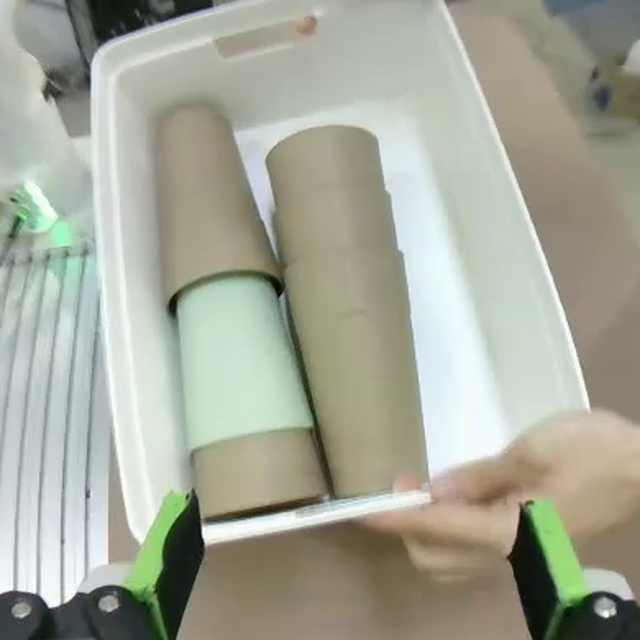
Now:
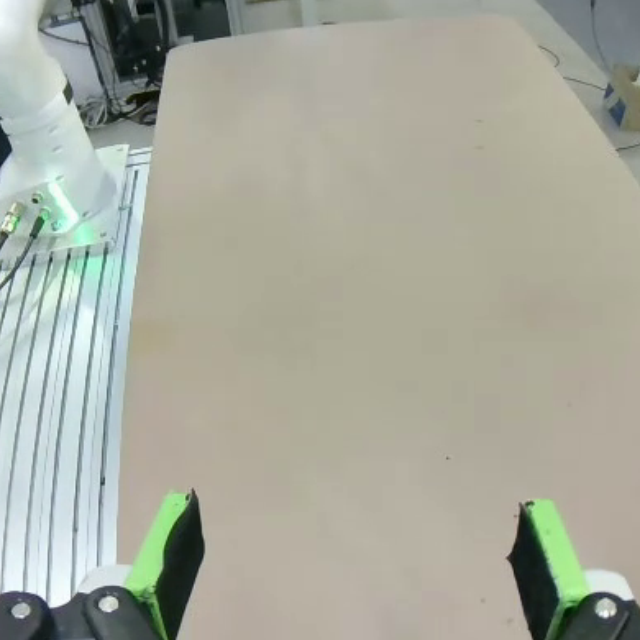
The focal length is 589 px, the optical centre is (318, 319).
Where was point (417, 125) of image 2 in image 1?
hidden
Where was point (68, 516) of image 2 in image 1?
[55, 529]
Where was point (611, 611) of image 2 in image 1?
on the gripper
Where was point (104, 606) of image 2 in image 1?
on the gripper
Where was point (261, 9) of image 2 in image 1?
out of view
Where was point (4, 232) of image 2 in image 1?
out of view
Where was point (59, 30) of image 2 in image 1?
out of view
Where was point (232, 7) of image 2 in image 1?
out of view
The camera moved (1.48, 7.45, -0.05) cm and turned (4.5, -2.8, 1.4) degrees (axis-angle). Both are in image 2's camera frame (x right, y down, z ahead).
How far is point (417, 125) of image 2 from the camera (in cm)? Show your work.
In image 1: hidden, so can't triangulate
Depth by eye ~ 72.1 cm
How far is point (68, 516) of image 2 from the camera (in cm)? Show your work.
In image 1: (55, 529)
Lens distortion: too large to triangulate
Depth by eye ~ 59.3 cm
